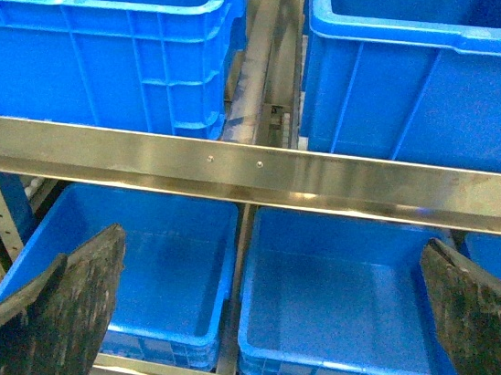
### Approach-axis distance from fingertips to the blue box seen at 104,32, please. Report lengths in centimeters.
27.7

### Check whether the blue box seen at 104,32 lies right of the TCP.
No

